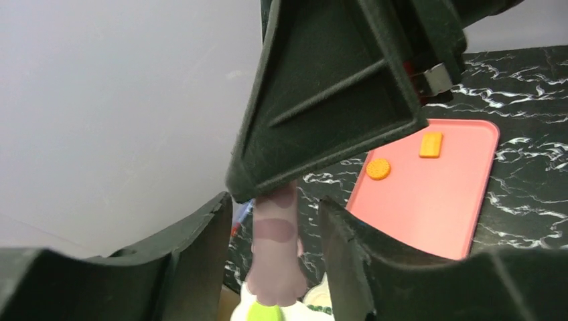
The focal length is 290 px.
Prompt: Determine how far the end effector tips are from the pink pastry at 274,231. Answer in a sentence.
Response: Distance from the claw tips to the pink pastry at 274,231 is estimated at 1.0in.

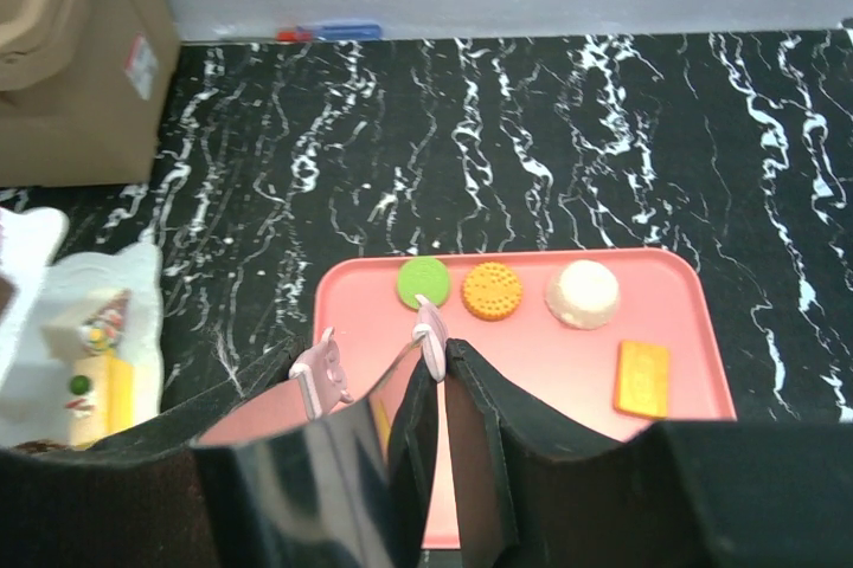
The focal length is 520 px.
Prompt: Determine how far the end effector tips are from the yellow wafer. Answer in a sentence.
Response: Distance from the claw tips to the yellow wafer is estimated at 11.8in.

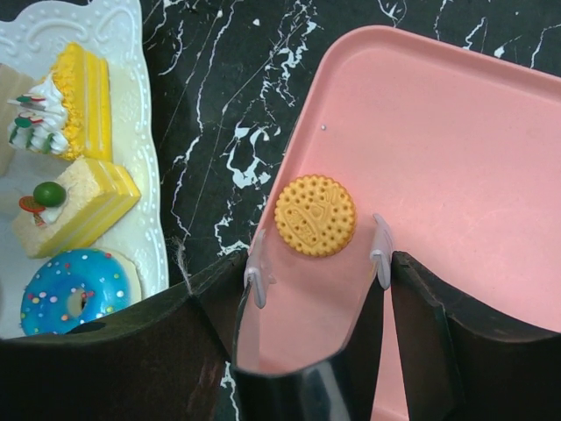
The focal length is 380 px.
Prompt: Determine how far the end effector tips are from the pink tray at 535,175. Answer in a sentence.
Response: Distance from the claw tips to the pink tray is estimated at 5.7in.

